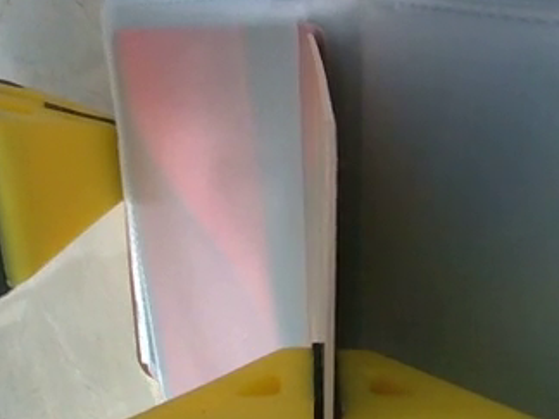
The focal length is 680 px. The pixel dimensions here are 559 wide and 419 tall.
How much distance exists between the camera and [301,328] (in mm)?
125

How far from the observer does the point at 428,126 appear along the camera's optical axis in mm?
97

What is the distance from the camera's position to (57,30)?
0.604 ft

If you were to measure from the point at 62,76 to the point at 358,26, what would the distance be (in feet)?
0.373

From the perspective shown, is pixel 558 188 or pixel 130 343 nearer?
pixel 558 188

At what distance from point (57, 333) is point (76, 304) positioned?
27 millimetres

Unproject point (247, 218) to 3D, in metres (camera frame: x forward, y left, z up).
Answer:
(0.129, 0.006, -0.001)

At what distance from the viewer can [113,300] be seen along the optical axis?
20.6cm

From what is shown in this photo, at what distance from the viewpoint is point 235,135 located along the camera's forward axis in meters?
0.124

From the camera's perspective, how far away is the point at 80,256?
215 millimetres

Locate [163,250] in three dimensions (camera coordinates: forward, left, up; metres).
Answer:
(0.152, 0.025, -0.009)

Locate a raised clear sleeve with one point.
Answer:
(225, 183)

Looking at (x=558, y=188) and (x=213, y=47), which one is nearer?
(x=558, y=188)

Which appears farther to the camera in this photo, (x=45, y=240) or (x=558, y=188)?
(x=45, y=240)

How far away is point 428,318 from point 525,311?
17 millimetres

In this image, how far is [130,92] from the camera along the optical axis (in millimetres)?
144

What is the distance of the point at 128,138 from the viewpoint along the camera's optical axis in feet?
0.496

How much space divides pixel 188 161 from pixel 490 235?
0.214 feet
